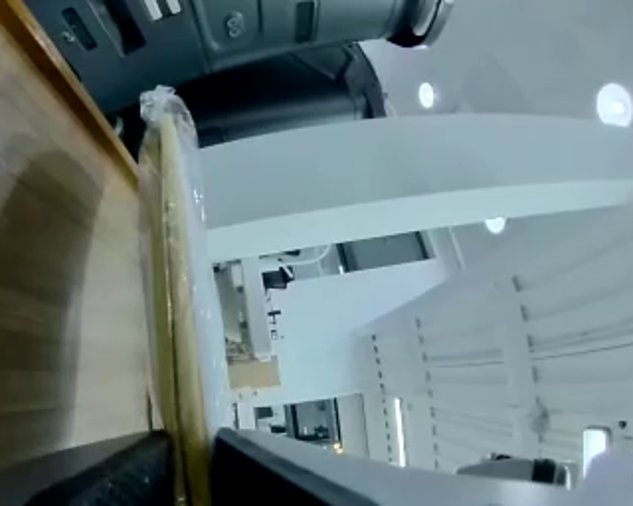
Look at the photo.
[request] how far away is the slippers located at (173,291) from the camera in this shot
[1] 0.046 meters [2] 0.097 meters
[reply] 2
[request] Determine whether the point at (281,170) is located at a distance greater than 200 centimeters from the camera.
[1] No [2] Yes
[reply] 1
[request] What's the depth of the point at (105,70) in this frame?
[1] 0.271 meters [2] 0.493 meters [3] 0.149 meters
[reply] 2
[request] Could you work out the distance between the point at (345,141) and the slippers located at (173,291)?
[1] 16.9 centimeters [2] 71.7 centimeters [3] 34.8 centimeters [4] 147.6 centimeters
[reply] 2
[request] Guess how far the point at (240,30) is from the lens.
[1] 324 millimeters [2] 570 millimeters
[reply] 2
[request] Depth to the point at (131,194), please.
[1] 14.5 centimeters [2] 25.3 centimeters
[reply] 2
